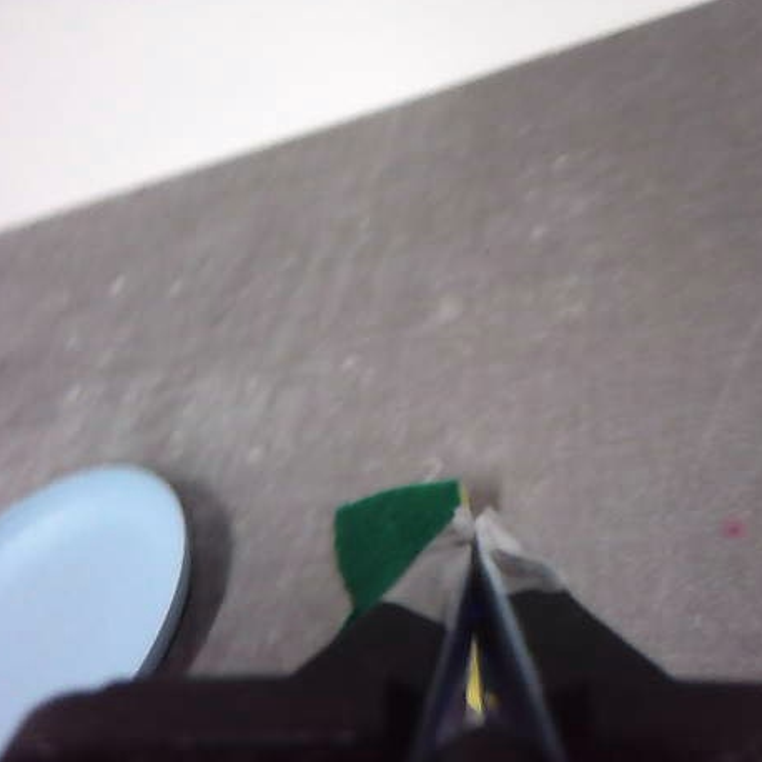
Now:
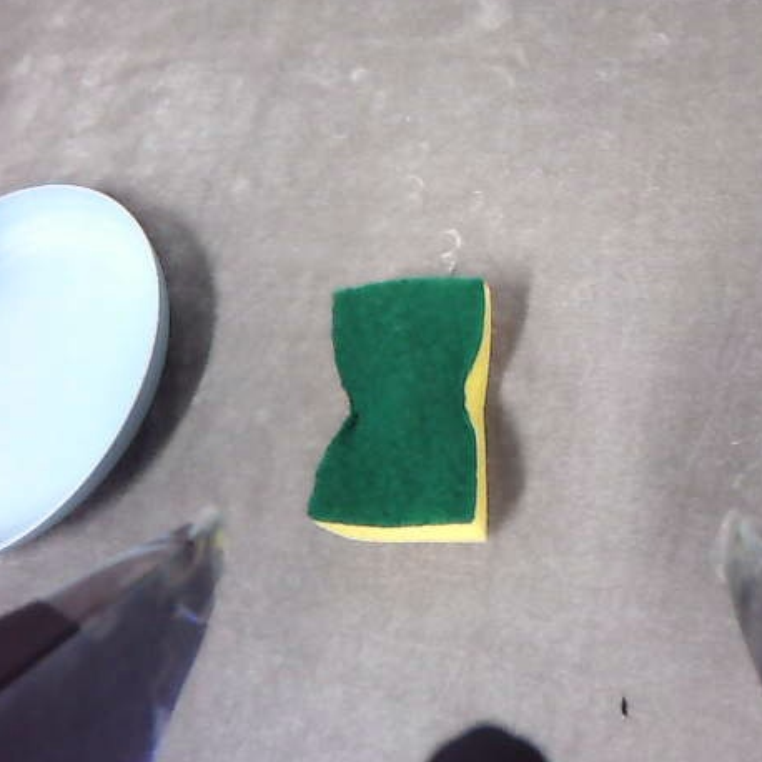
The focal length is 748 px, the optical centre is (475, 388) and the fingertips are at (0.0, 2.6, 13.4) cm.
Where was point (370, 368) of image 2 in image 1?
[368, 565]
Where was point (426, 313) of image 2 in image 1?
[413, 512]
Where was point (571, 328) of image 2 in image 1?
[538, 518]
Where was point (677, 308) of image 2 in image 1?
[621, 489]
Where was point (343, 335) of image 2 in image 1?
[344, 542]
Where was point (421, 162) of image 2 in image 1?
[404, 414]
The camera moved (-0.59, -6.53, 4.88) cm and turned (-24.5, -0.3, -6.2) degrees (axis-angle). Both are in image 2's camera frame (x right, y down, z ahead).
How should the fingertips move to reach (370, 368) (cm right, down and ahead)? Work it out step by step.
In image 1: (368, 565)
Lens distortion: small
Corrected for the turn = (368, 565) rotated by (24.5, 0.3, 6.2) degrees = (372, 228)
Shift in y = 228 - 368 = -140 px
Pixels from centre = 228 - 388 = -160 px
Depth = (focal length * move down - pixels from centre * move ahead) / shift = (748 * (-6.53) - (-160) * 4.88) / (-140) = (-4884.44 - (-780.8)) / (-140) = -4103.64 / (-140) = 29.3 cm
Right of the camera = (x - centre x) * depth / focal length = (370 - 475) * 29.3 / 748 = -4.1 cm
Down from the camera = (y - centre y) * depth / focal length = (368 - 388) * 29.3 / 748 = -0.8 cm
Offset = (right, down, depth) - fingertips = (-4.1, -0.8, 29.3) - (0.0, 2.6, 13.4) = (-4.1, -3.4, 15.9) cm
Between the fingers? no
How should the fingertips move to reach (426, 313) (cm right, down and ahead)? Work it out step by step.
In image 1: (413, 512)
Lens distortion: small
Corrected for the turn = (413, 512) rotated by (24.5, 0.3, 6.2) degrees = (420, 179)
Shift in y = 179 - 313 = -134 px
Pixels from centre = 179 - 388 = -209 px
Depth = (focal length * move down - pixels from centre * move ahead) / shift = (748 * (-6.53) - (-209) * 4.88) / (-134) = (-4884.44 - (-1019.92)) / (-134) = -3864.52 / (-134) = 28.8 cm
Right of the camera = (x - centre x) * depth / focal length = (426 - 475) * 28.8 / 748 = -1.9 cm
Down from the camera = (y - centre y) * depth / focal length = (313 - 388) * 28.8 / 748 = -2.9 cm
Offset = (right, down, depth) - fingertips = (-1.9, -2.9, 28.8) - (0.0, 2.6, 13.4) = (-1.9, -5.5, 15.4) cm
Between the fingers? no
